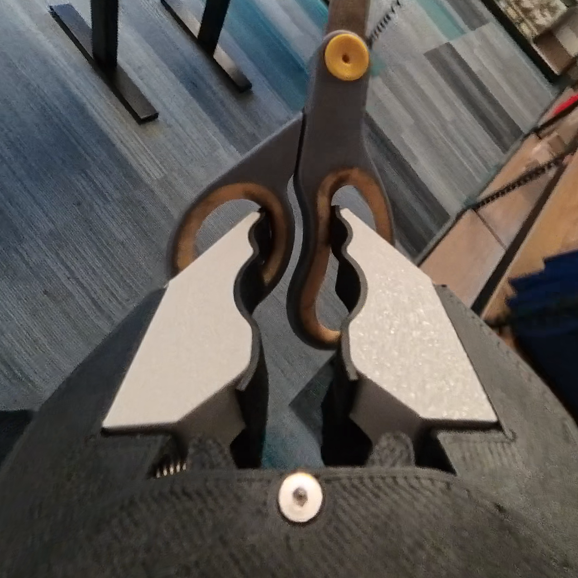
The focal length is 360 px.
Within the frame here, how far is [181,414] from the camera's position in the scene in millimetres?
69

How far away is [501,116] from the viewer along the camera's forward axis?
8.298 ft

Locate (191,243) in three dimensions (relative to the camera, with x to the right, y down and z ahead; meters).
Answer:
(-0.035, -0.018, 0.133)

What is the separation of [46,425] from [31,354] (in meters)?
1.190

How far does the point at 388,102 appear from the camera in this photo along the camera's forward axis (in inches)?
79.35

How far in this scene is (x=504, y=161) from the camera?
235.7 centimetres

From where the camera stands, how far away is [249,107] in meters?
1.584

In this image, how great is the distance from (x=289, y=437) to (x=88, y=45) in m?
1.605

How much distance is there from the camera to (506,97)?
8.698 feet

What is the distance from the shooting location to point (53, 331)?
3.564ft

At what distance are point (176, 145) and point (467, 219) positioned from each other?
4.852ft

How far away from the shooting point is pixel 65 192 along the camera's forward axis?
1185mm

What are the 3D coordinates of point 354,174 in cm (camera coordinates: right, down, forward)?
(2.5, -4.3, 12.9)

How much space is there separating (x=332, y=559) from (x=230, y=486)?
0.053 ft

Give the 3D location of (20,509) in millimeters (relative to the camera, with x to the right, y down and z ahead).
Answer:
(-38, 31, 59)

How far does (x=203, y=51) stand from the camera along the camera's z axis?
1562mm
